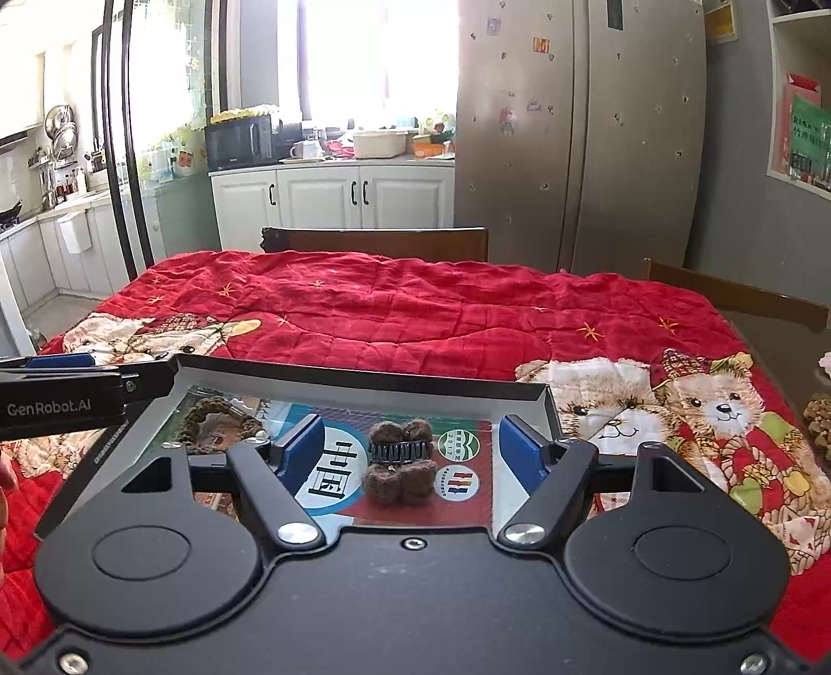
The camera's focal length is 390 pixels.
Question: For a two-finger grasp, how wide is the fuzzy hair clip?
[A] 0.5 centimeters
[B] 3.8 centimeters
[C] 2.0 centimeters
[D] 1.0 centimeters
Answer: B

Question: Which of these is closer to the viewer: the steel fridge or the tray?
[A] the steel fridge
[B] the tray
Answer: B

